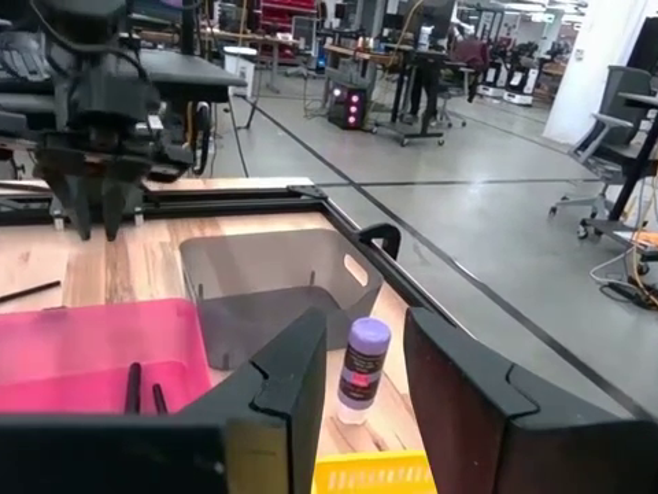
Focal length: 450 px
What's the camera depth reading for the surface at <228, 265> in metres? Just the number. 0.53
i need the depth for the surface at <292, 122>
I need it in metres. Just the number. 5.11
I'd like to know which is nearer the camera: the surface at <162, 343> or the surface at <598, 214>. surface at <162, 343>
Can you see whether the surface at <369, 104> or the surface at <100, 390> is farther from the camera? surface at <369, 104>
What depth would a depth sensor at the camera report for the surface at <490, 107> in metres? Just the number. 6.47
